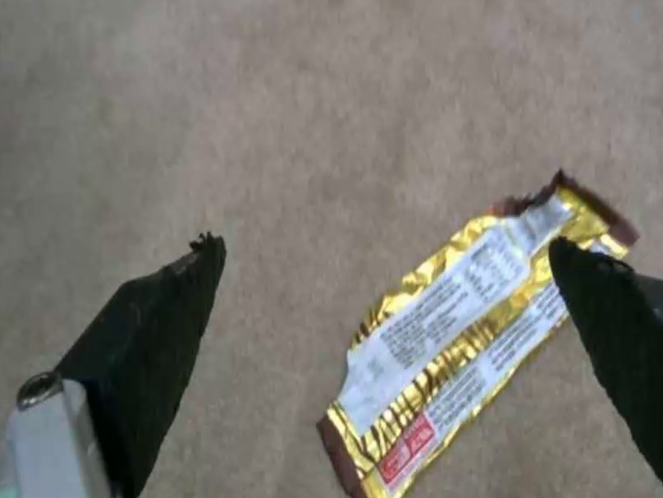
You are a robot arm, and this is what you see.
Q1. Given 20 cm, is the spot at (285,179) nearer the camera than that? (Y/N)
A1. N

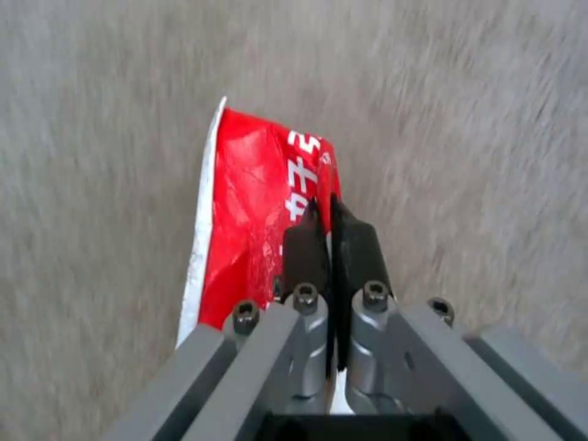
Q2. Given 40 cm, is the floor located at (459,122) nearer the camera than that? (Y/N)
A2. Y

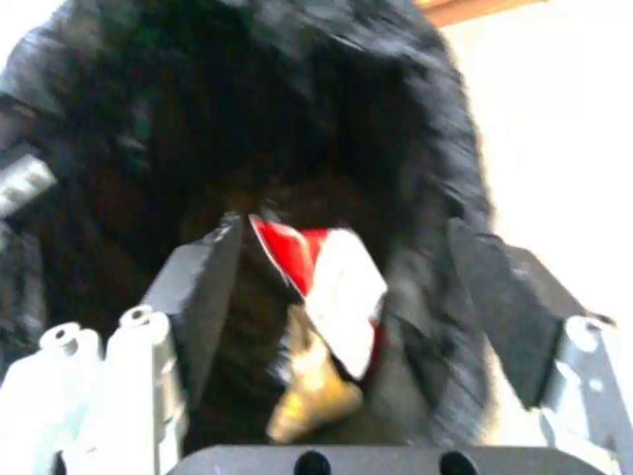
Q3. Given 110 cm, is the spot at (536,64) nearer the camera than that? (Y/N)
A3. Y

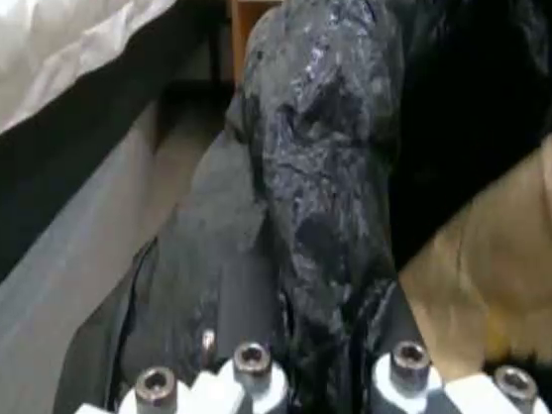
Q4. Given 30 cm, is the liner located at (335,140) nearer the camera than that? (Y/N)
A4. Y

